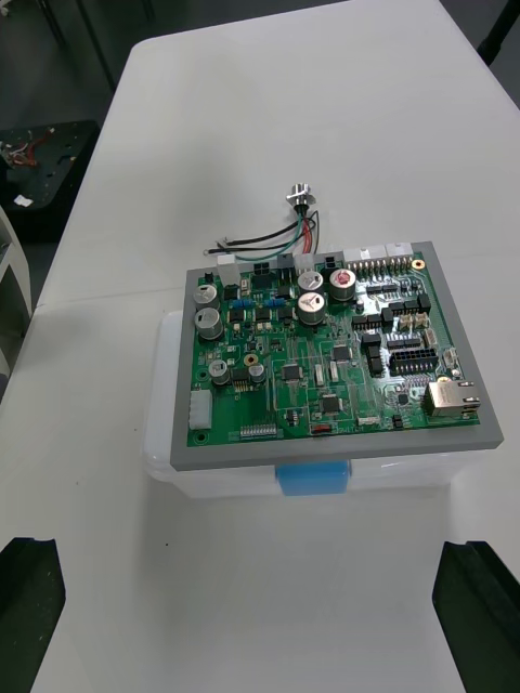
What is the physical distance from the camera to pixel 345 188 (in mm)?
612

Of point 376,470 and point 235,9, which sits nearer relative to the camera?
point 376,470

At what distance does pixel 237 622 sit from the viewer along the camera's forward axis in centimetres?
33.4

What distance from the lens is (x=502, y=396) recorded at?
404mm

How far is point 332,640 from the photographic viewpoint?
31.8cm

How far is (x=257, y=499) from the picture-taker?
1.263ft

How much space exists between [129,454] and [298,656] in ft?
0.740

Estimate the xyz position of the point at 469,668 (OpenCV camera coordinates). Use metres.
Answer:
(0.043, 0.063, 0.083)

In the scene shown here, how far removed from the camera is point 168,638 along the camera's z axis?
0.333 meters

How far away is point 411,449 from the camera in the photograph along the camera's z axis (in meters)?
0.245

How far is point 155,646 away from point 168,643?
0.010 m

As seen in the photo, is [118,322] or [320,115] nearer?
[118,322]

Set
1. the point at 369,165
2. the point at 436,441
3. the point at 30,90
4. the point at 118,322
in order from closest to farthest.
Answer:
the point at 436,441 → the point at 118,322 → the point at 369,165 → the point at 30,90

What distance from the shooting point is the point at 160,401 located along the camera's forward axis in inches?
12.65

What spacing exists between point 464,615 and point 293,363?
0.203m

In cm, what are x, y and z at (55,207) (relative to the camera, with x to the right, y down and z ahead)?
(-84.8, -60.1, 181.0)

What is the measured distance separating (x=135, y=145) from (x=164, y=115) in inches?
4.33

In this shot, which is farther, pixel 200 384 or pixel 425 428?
pixel 200 384

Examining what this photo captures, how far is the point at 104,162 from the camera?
755mm

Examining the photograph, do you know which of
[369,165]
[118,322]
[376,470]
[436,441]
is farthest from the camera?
[369,165]

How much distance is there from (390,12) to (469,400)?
1.095 meters

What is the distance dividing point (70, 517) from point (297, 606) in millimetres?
216

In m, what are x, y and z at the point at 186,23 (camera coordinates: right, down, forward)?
(-0.518, -2.506, 3.247)
